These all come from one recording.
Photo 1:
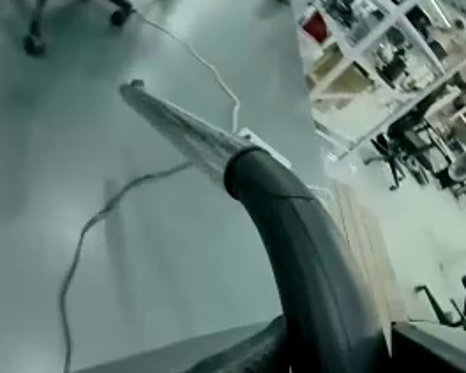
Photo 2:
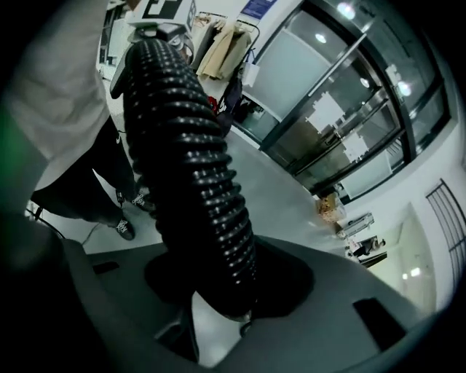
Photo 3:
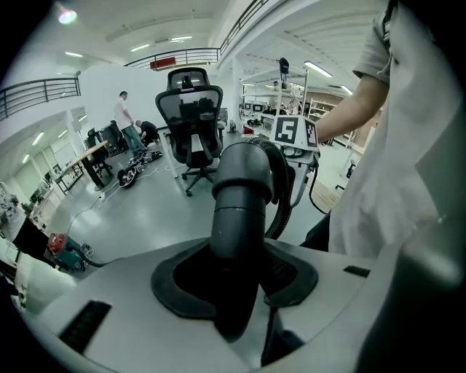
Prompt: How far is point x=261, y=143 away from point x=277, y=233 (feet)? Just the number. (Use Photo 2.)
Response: 5.4

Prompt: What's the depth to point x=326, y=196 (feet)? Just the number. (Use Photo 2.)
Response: 6.9

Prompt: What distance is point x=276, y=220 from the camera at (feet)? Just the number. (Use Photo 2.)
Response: 4.6

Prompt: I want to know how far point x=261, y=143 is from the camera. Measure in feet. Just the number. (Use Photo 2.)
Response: 6.8

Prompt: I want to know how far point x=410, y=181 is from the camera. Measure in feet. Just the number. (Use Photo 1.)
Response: 8.6

